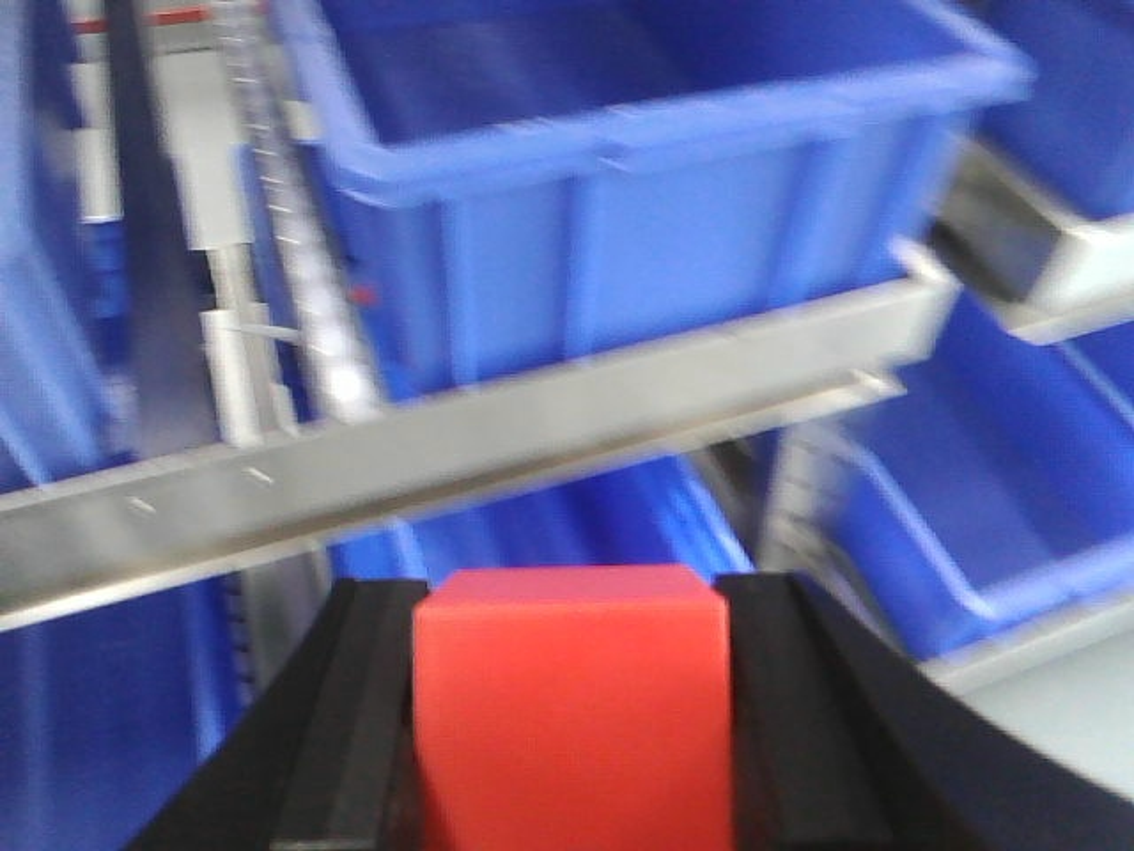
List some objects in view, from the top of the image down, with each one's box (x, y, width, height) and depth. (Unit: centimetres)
blue plastic bin: [271, 0, 757, 392], 41.8 cm
blue plastic bin: [983, 0, 151, 220], 62.0 cm
metal frame rack: [0, 0, 957, 629], 48.1 cm
blue plastic bin: [827, 298, 307, 360], 111.6 cm
blue plastic bin: [333, 457, 420, 128], 87.3 cm
blue plastic bin: [0, 582, 239, 269], 87.7 cm

